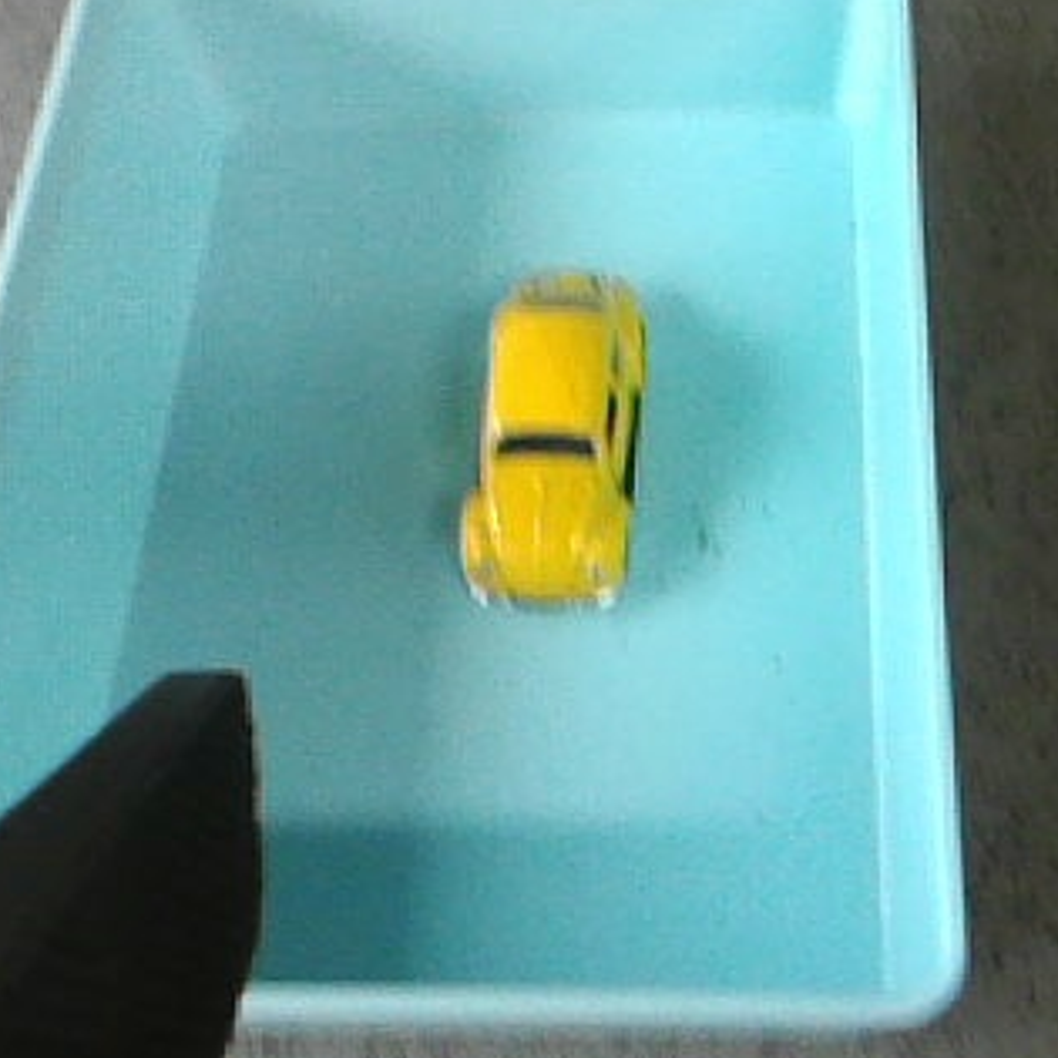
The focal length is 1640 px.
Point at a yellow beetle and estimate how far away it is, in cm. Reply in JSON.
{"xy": [549, 518], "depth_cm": 45.1}
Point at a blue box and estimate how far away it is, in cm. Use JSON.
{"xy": [330, 115], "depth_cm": 57.2}
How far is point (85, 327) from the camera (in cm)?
48.3
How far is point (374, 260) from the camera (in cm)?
56.0
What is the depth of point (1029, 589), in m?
0.484
